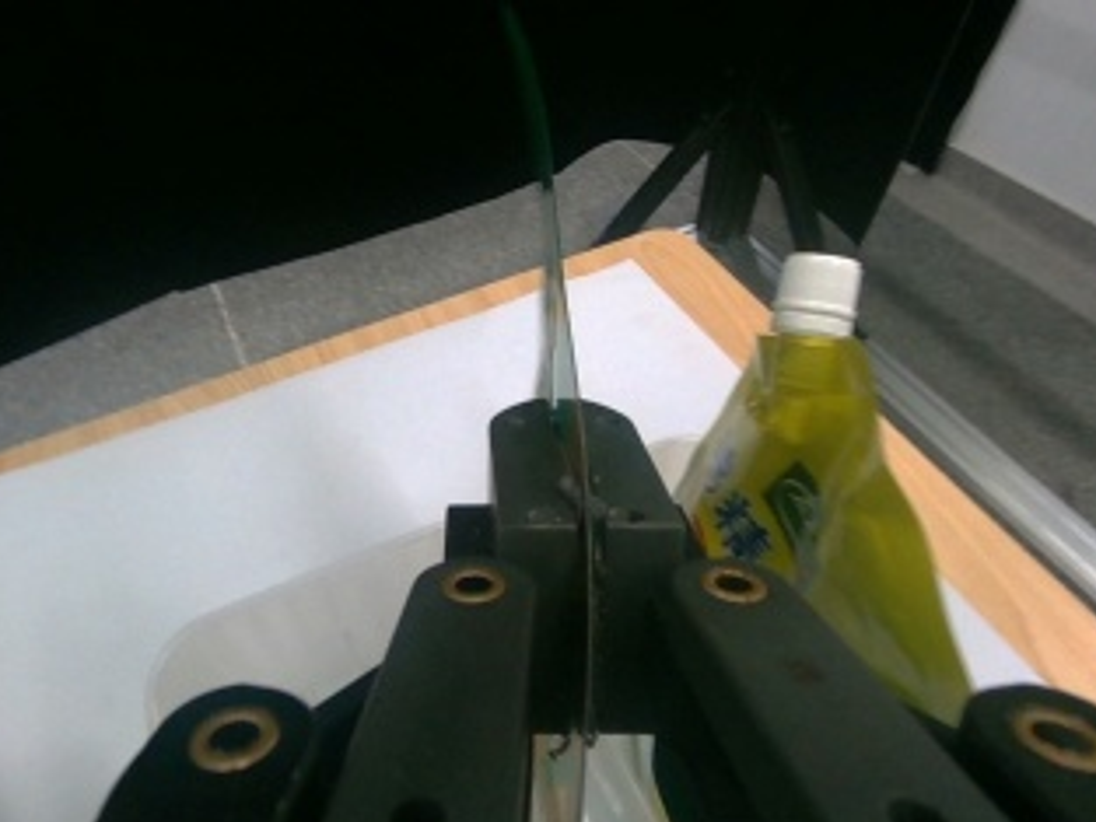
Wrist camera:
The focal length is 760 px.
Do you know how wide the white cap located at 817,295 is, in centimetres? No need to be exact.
~2 cm
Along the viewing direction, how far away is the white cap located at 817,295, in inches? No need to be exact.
~8 in
